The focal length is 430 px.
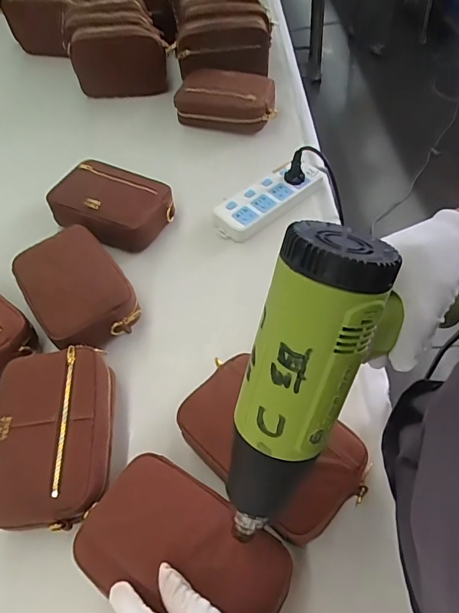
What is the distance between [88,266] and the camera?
576mm

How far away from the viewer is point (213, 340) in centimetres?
60.2

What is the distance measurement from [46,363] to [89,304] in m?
0.087

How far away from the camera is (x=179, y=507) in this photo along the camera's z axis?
0.417 meters

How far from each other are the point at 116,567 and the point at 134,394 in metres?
0.202

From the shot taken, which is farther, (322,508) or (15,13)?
(15,13)

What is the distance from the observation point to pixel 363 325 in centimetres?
24.8

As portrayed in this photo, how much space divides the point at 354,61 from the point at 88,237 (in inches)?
73.97

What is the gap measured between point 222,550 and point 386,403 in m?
0.264

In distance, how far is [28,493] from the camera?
0.426 meters

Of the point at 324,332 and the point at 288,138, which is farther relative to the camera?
the point at 288,138

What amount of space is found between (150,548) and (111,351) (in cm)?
25.8

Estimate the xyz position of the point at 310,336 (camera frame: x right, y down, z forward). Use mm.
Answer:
(47, 18, 251)

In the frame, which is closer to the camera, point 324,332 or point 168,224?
point 324,332

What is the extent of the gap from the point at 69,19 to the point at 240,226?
581mm

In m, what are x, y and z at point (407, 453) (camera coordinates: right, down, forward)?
(0.182, 0.150, 0.439)

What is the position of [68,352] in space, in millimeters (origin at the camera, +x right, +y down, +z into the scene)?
(-192, 55, 514)

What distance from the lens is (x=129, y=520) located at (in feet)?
1.349

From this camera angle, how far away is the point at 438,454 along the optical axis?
0.844 feet

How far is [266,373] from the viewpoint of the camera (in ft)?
0.906

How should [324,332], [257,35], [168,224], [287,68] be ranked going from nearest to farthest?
[324,332] < [168,224] < [257,35] < [287,68]

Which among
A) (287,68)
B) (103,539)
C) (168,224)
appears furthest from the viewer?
(287,68)

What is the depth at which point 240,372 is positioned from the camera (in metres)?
0.494
